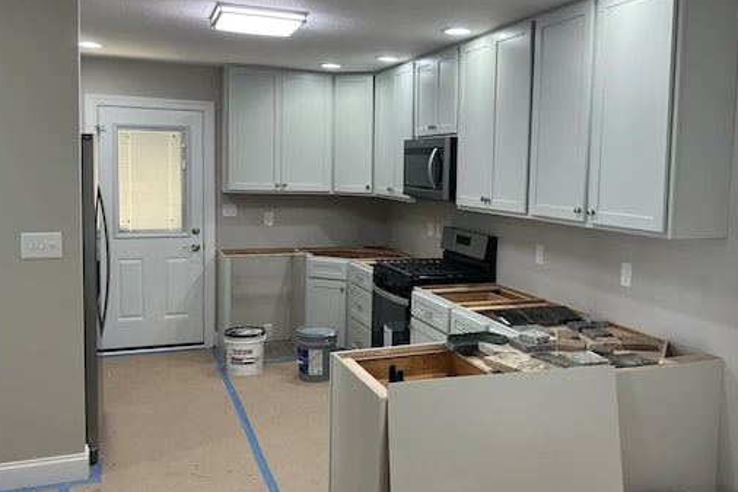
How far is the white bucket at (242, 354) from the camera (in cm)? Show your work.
Edge pixels: (244, 326), (244, 375)
Physical size ≈ 37.2 cm
Size in pixels = 375 - 326 = 49 px
Focal length ≈ 670 px
Distance from the camera = focal length * physical size / size in pixels = 670 * 37.2 / 49 = 508.7 cm
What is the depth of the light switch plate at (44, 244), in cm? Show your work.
Edge pixels: (20, 246), (63, 245)
Physical size ≈ 20.1 cm
Size in pixels = sqrt((63 - 20)^2 + (246 - 245)^2) = 43 px
Distance from the camera = focal length * physical size / size in pixels = 670 * 20.1 / 43 = 313.2 cm
